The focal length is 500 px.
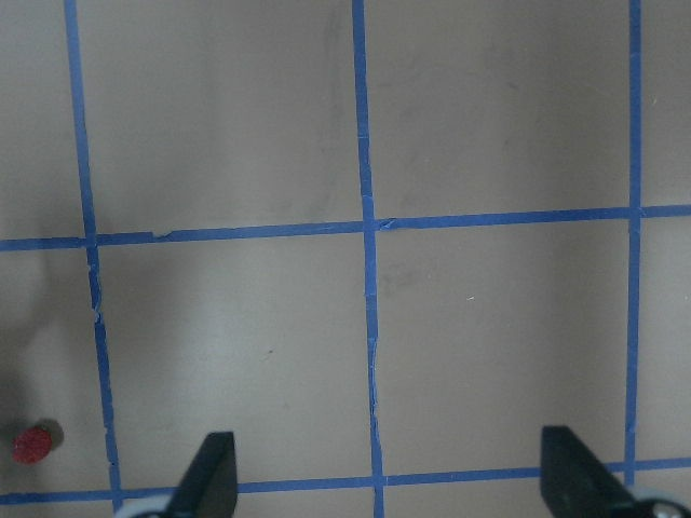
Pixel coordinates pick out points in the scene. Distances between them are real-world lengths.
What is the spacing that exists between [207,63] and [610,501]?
1.383ft

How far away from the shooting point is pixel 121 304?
445 millimetres

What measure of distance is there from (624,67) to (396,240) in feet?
0.799

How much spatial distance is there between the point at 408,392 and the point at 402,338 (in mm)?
51

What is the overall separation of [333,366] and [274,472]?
115mm

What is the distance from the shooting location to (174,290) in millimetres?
445

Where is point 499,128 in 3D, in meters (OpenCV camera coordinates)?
(0.131, -0.114, 0.433)

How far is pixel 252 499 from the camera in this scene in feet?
1.536

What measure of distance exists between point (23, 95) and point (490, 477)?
0.536 metres

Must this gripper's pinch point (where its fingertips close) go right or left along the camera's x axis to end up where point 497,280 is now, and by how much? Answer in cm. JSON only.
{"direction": "right", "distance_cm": 12.2}

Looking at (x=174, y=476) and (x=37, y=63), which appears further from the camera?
(x=174, y=476)

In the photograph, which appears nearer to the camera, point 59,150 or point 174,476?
point 59,150

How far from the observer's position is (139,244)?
0.440 metres

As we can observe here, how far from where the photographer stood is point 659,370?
459mm

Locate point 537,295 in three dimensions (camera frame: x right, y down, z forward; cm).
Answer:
(17.0, 3.1, 45.0)

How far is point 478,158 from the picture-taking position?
43.5 cm

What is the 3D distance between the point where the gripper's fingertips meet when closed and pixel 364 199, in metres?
0.299

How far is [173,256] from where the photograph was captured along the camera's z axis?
441mm

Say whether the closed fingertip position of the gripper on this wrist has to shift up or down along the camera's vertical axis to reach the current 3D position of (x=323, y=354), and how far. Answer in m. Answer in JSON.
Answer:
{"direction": "down", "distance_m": 0.027}

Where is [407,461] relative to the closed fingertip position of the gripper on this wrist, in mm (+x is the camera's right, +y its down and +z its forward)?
(44, 129, 306)

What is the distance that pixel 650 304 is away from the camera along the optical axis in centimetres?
45.2

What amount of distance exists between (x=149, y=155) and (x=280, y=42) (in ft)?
0.484

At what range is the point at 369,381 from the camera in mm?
457

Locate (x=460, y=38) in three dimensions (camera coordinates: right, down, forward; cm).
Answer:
(9.6, -18.8, 42.4)
